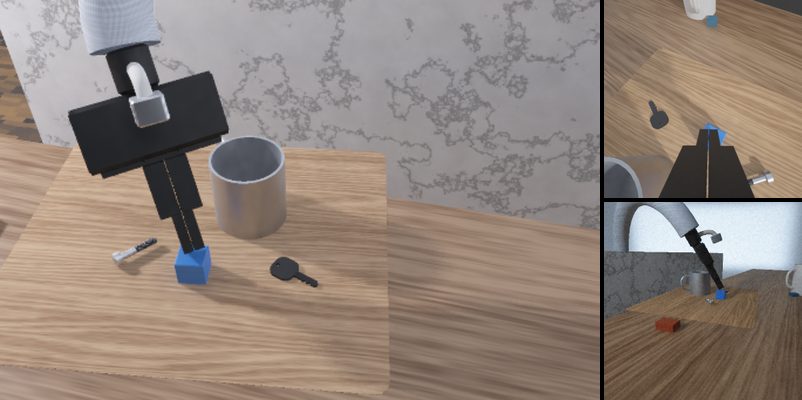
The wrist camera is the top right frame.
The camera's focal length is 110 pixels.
- Which is nearer to us in this shot, the key at (657,117) or the bolt at (762,178)?
- Between the key at (657,117) and the bolt at (762,178), the one more in the foreground is the bolt.
- Is the mug at (619,188) nearer the camera than the block at (712,21), or is it the reverse?
- Out of the mug at (619,188) and the block at (712,21), closest to the camera is the mug.
- For this image, is the spot at (798,168) less than 0.06 metres away from the camera?
- No
- Report the depth value at the spot at (631,118). A rough figure will do.
- The spot at (631,118) has a depth from the camera of 0.21 metres.
